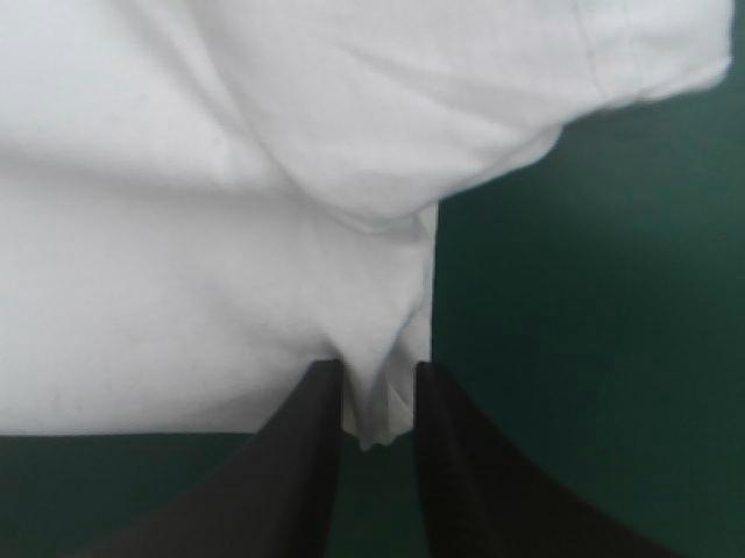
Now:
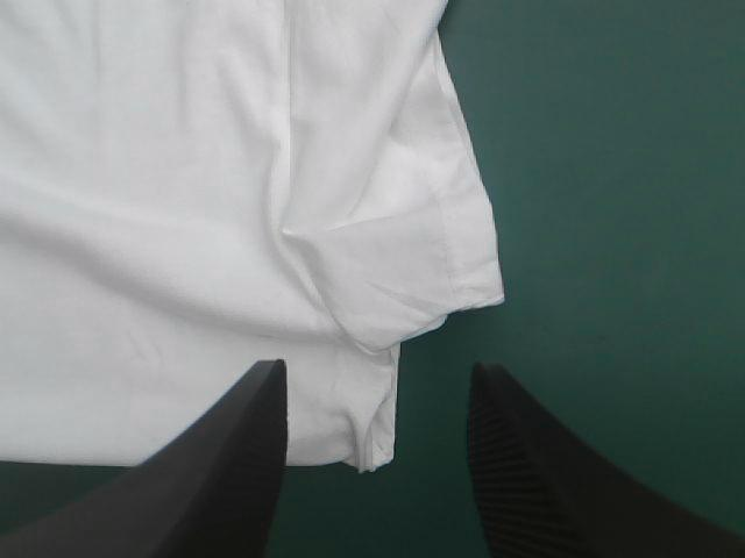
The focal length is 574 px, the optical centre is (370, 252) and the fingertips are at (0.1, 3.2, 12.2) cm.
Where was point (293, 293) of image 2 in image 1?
[176, 97]
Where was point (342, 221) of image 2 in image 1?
out of view
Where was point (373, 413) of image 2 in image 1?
[388, 343]
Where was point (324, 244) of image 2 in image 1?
out of view
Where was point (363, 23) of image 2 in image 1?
out of view
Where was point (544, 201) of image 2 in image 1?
out of view
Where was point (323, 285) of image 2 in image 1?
[228, 63]
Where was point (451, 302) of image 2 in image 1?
[580, 88]
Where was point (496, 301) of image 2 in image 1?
[711, 78]
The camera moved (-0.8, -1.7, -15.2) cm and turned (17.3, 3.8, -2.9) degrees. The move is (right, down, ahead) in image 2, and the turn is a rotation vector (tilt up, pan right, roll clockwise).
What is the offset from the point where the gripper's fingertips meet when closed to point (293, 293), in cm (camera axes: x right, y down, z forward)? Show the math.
Match in image 1: (176, 97)
Lens distortion: small
Without the rotation = (176, 97) rotated by (-17.3, -3.8, 2.9) degrees = (144, 262)
Shift in x = 144 - 293 = -149 px
Pixels from centre = 144 - 370 = -226 px
Depth = (focal length * move right - pixels from centre * move ahead) / shift = (574 * (-0.8) - (-226) * (-15.2)) / (-149) = (-459.2 - 3435.2) / (-149) = -3894.4 / (-149) = 26.1 cm
Right of the camera = (x - centre x) * depth / focal length = (293 - 370) * 26.1 / 574 = -3.5 cm
Down from the camera = (y - centre y) * depth / focal length = (293 - 252) * 26.1 / 574 = 1.9 cm
Offset = (right, down, depth) - fingertips = (-3.5, 1.9, 26.1) - (0.1, 3.2, 12.2) = (-3.6, -1.3, 13.9) cm
Between the fingers? no
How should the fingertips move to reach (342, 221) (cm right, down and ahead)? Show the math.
Match in image 1: out of view, so can't triangulate
Estimated depth: about 25.8 cm
Right of the camera = (x - centre x) * depth / focal length = (342 - 370) * 25.8 / 574 = -1.3 cm
Down from the camera = (y - centre y) * depth / focal length = (221 - 252) * 25.8 / 574 = -1.4 cm
Offset = (right, down, depth) - fingertips = (-1.3, -1.4, 25.8) - (0.1, 3.2, 12.2) = (-1.4, -4.6, 13.6) cm
Between the fingers? no
